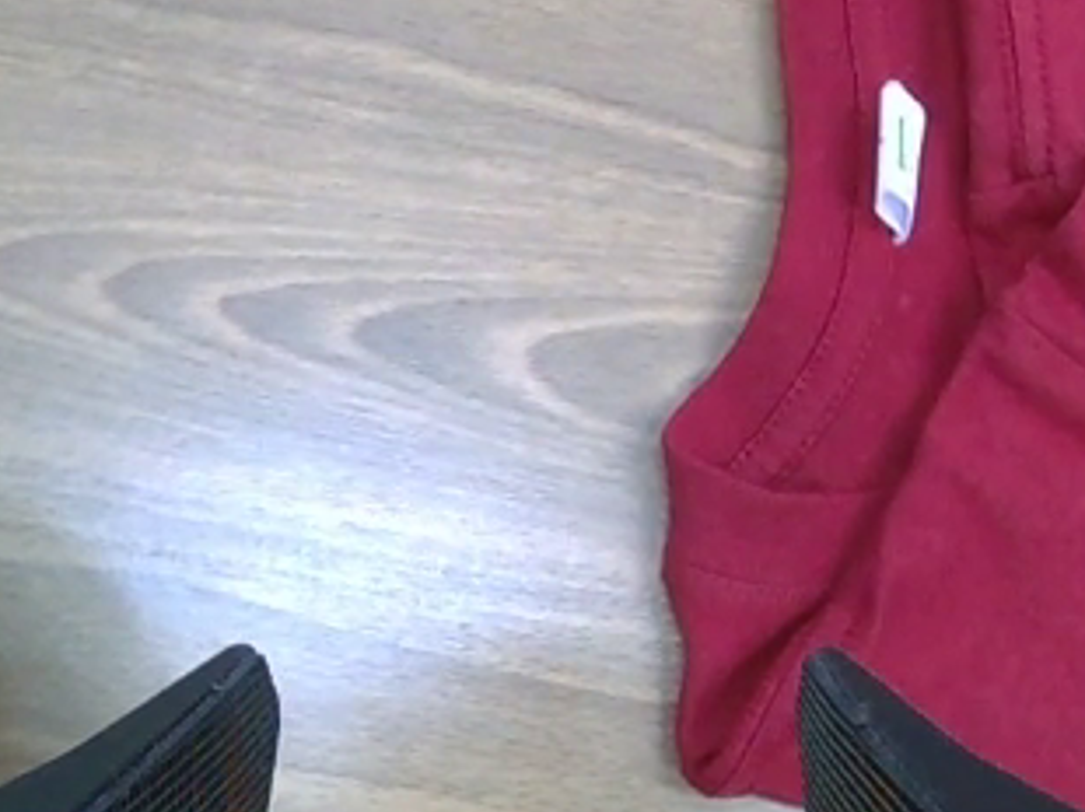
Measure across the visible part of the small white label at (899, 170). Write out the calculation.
Real size ≈ 3.2 cm
Endpoints: (896, 243), (904, 89)
Size in pixels = √((904 - 896)² + (243 - 89)²) = 154 px
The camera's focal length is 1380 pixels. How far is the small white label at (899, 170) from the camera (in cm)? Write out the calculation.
Distance = focal length × real size / size in pixels = 1380 × 3.2 / 154 = 28.7 cm
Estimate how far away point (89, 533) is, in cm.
27.0
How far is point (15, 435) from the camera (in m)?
0.27
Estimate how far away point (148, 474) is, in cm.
27.2
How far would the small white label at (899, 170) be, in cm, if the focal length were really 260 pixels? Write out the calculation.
Distance = focal length × real size / size in pixels = 260 × 3.2 / 154 = 5.4 cm
